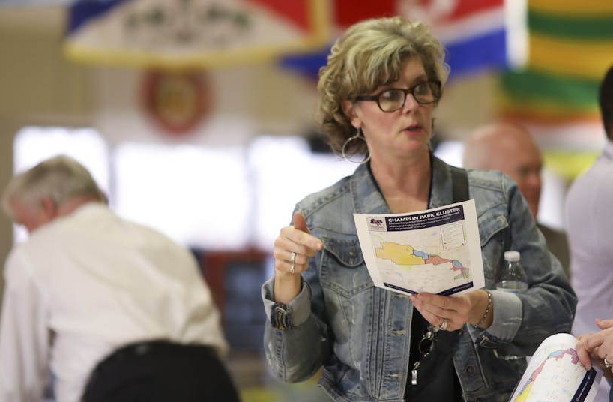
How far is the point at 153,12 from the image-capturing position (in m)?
18.0

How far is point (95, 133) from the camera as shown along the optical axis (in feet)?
98.5

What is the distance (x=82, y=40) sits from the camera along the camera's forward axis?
18.0m

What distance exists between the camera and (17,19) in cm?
2831

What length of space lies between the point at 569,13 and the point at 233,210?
32.3 ft

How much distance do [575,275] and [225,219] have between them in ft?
73.8

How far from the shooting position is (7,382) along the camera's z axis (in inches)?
314

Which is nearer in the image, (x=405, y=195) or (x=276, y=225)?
(x=405, y=195)

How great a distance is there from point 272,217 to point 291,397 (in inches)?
263

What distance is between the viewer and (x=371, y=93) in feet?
17.2

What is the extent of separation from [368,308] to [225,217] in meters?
24.2

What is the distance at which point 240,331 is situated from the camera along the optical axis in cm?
2996

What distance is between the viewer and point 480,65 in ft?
61.2

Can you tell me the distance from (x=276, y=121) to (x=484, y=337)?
24.8m

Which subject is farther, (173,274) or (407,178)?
(173,274)

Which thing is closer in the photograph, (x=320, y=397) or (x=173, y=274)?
(x=173, y=274)

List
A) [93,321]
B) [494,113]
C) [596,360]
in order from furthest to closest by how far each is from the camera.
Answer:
[494,113] → [93,321] → [596,360]

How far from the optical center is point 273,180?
30.3 metres

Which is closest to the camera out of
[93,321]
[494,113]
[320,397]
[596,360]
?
[596,360]

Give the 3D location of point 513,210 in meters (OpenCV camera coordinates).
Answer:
(0.44, 0.02, 5.42)

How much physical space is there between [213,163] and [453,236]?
2483 centimetres

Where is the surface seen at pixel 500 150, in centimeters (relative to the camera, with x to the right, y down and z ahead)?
(64, -17, 843)

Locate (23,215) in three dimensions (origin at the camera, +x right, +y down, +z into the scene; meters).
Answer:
(-0.96, 0.05, 8.68)
